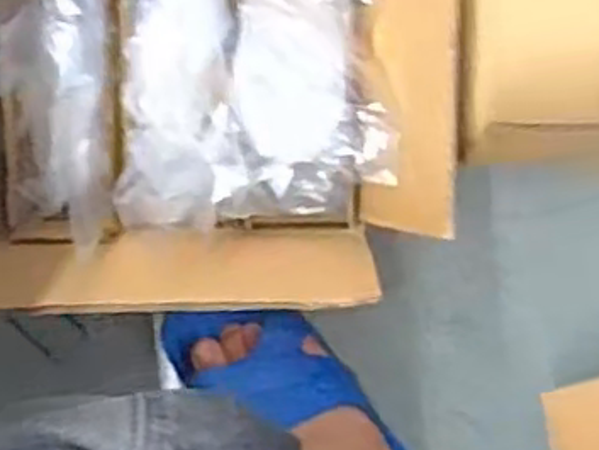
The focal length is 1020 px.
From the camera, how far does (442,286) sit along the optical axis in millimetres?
791

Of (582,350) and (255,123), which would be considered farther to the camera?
(582,350)

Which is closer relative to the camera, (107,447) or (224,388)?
(107,447)

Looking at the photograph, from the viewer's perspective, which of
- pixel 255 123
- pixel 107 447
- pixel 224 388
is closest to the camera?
pixel 107 447

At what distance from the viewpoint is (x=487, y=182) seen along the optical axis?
78.8 centimetres

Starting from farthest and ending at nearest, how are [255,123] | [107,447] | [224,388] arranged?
[224,388]
[255,123]
[107,447]

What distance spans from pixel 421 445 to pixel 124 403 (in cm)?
47.0

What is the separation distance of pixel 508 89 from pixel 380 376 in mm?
278

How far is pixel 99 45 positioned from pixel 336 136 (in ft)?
0.507

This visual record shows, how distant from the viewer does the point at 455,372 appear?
80.4 centimetres

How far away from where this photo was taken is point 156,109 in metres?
0.608

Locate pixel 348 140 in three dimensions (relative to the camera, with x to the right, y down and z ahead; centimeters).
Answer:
(2.8, -4.9, 58.5)

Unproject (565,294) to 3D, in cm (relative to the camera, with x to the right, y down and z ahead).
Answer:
(21.3, 5.6, 81.8)

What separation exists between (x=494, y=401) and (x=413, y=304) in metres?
0.105

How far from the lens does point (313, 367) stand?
0.776 m

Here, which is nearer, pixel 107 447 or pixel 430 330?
pixel 107 447

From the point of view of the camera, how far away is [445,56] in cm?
54.6

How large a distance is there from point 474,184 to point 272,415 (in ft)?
0.768

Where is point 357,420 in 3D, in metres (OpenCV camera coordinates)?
(0.044, 0.147, 0.770)

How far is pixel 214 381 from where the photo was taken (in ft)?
2.525

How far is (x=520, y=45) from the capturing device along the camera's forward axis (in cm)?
63.6

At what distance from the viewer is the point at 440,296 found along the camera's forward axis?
79.2 cm

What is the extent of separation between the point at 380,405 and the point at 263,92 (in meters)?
0.330
